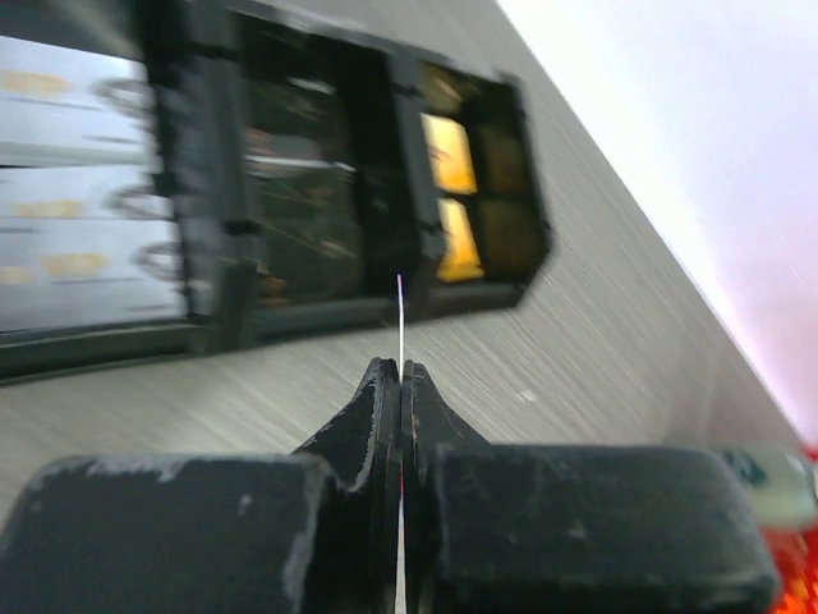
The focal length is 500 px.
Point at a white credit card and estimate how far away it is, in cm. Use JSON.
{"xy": [81, 105], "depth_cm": 25.1}
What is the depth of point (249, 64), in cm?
29.1
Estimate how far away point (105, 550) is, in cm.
3.0
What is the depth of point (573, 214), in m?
0.532
